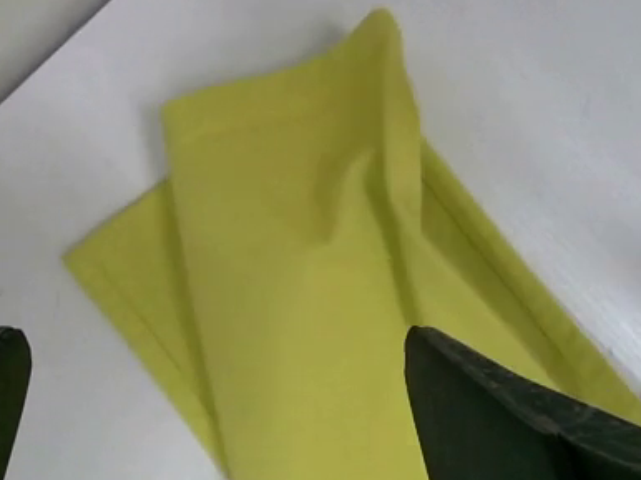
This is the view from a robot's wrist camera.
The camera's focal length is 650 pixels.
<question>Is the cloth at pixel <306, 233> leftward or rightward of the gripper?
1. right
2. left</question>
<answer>1</answer>
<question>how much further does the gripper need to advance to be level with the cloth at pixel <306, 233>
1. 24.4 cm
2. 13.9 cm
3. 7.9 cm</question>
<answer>2</answer>
